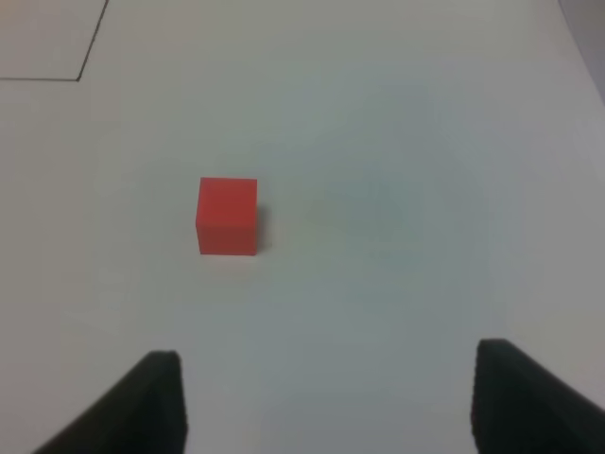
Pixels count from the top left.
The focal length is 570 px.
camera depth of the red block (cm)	38
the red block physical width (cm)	4
